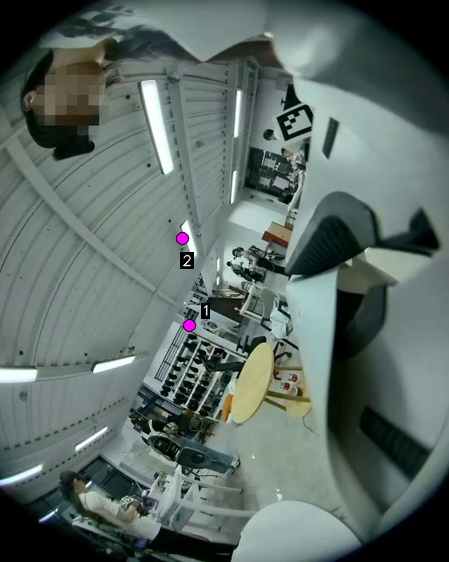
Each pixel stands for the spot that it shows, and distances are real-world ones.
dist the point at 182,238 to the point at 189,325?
2.7 m.
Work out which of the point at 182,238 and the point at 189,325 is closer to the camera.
The point at 182,238.
